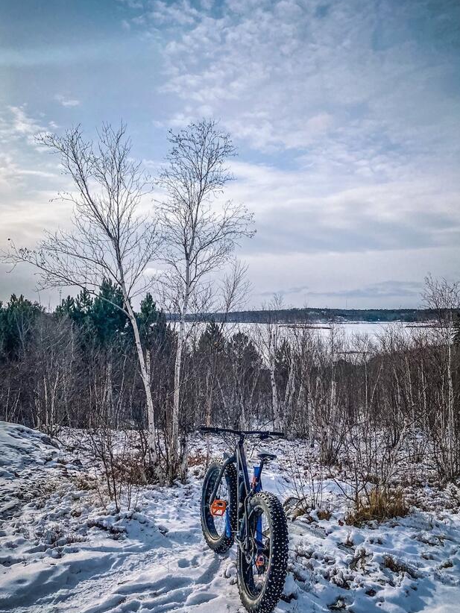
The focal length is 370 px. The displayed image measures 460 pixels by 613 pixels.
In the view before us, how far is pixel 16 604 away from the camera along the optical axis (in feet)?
12.0

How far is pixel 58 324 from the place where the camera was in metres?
22.4

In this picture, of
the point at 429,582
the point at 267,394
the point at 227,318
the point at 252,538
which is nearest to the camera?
the point at 252,538

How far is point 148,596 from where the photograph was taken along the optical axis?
12.5ft

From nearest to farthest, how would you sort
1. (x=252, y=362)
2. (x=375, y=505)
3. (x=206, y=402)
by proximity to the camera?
(x=375, y=505) → (x=206, y=402) → (x=252, y=362)

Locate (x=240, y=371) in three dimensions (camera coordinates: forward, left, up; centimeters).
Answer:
(2136, -61, -369)

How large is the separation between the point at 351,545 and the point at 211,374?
11044 mm

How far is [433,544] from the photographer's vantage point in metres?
5.29

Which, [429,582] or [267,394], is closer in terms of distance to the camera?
[429,582]

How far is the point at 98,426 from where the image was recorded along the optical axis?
21.5 ft

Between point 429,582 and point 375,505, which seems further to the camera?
point 375,505

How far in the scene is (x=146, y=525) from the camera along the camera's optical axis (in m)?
5.68

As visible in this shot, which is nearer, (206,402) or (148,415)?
(148,415)

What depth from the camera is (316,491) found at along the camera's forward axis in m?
7.97

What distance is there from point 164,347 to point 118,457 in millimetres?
4882

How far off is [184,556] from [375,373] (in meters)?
19.1

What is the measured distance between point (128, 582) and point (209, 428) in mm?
1705

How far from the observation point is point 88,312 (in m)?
25.5

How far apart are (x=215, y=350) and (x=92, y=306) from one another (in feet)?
44.3

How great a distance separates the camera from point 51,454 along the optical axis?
9.98 meters

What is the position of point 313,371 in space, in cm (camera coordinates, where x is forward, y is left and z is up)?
(2318, -517, -398)

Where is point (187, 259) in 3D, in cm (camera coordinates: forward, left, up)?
(877, 99, 111)

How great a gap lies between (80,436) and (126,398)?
3269mm
